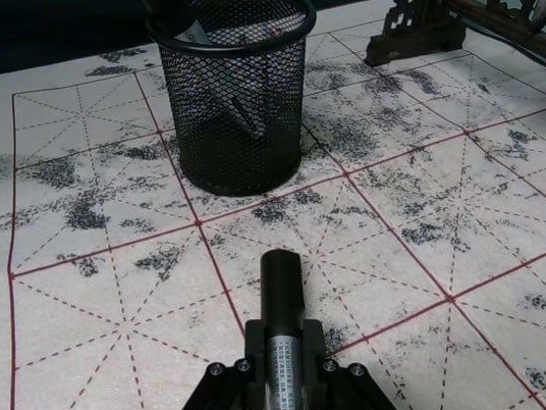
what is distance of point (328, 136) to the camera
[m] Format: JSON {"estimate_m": 0.297}
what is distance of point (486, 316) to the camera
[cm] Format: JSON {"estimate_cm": 19.6}
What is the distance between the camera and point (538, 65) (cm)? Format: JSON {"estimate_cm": 37.0}
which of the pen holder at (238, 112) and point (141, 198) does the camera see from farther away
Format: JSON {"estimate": "point (141, 198)"}
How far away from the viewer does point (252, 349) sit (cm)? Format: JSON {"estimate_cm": 15.2}
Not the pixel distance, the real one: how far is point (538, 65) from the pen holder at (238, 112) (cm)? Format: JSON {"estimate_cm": 31.4}
